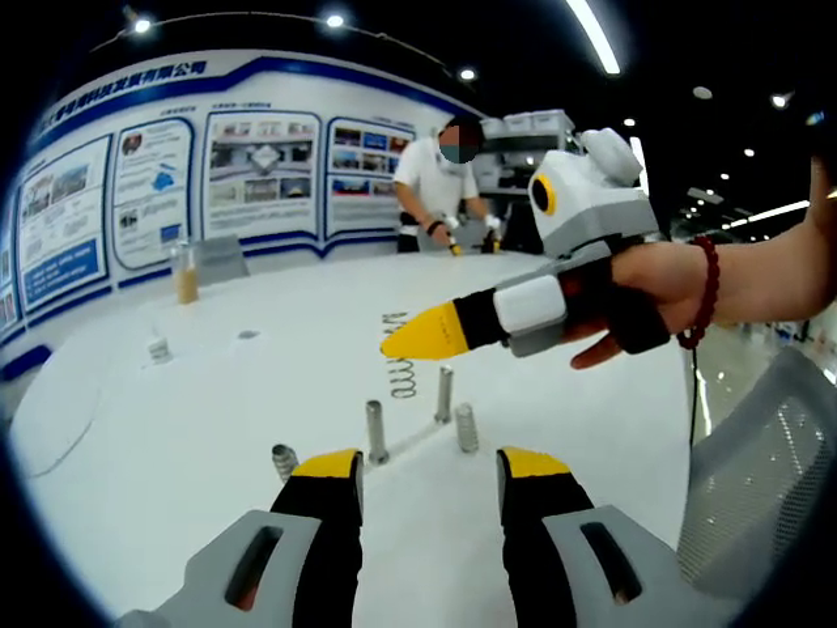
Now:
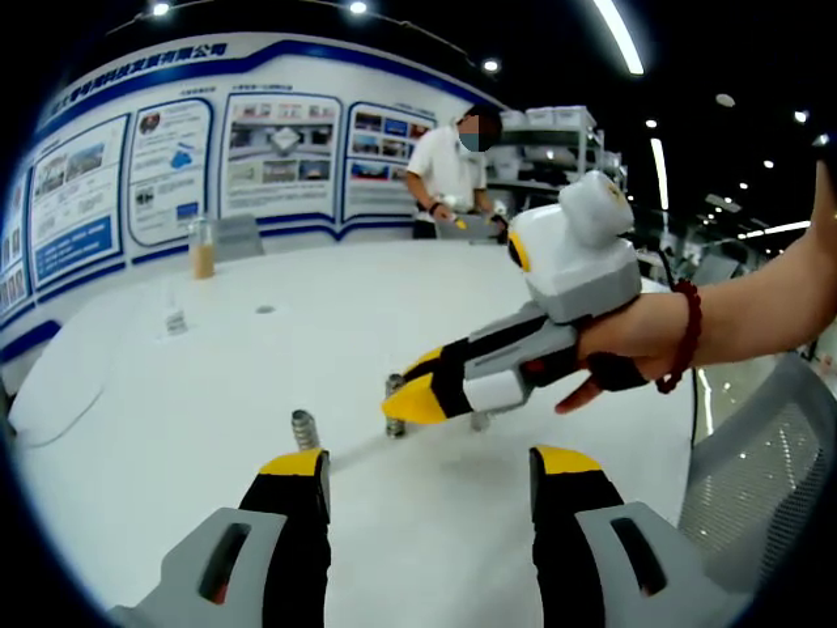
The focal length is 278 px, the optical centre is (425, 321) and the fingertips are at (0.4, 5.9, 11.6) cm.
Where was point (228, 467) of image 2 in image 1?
[216, 501]
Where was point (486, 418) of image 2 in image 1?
[473, 438]
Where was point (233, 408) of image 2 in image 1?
[219, 440]
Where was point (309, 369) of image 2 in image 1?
[292, 396]
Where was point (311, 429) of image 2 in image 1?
[292, 464]
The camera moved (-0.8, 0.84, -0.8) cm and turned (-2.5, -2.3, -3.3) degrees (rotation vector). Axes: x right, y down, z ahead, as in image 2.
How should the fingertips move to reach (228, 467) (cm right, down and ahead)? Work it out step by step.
Same point in image 1: (216, 501)
Lens distortion: too large to triangulate
Depth by eye ≈ 15.3 cm
Right of the camera ≈ -15.3 cm
Down from the camera ≈ 11.4 cm
From the fingertips = (right, down, depth) - fingertips = (-15.3, 11.4, 15.3) - (0.4, 5.9, 11.6) = (-15.7, 5.5, 3.7) cm
Would closing now pinch that exact spot? no
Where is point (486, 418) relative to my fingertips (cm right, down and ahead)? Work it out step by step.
Same point in image 1: (473, 438)
Lens distortion: too large to triangulate
Depth by eye ≈ 23.3 cm
Right of the camera ≈ 5.5 cm
Down from the camera ≈ 8.7 cm
From the fingertips = (right, down, depth) - fingertips = (5.5, 8.7, 23.3) - (0.4, 5.9, 11.6) = (5.1, 2.8, 11.7) cm
Would closing now pinch that exact spot? no
